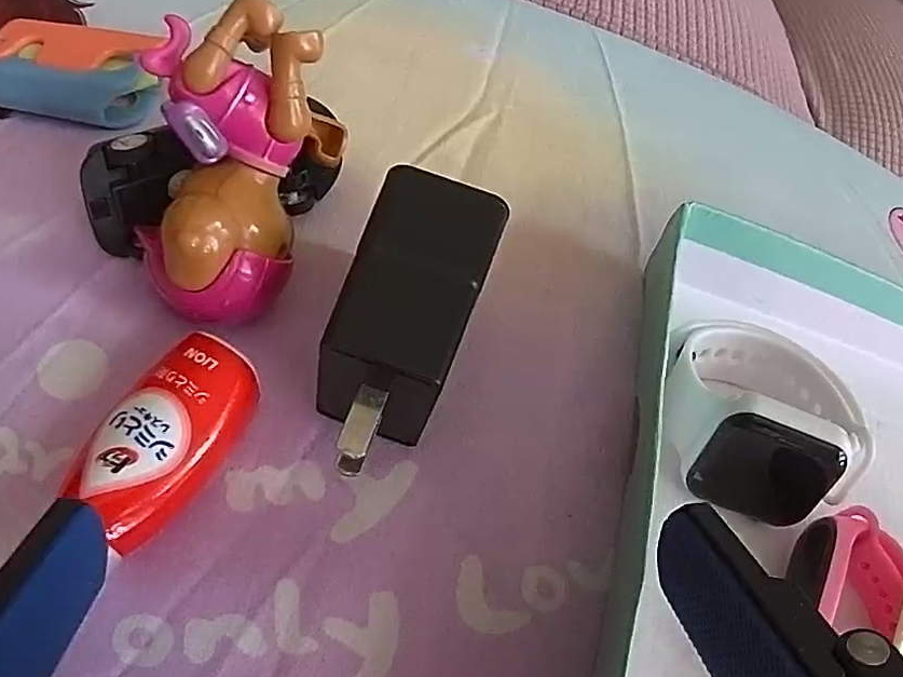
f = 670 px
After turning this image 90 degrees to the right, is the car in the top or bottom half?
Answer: top
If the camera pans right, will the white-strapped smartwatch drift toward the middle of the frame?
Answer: yes
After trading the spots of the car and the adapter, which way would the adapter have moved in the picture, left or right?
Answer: left
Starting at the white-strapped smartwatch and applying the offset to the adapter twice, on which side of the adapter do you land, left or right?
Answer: left
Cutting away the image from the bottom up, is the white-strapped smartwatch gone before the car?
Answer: yes
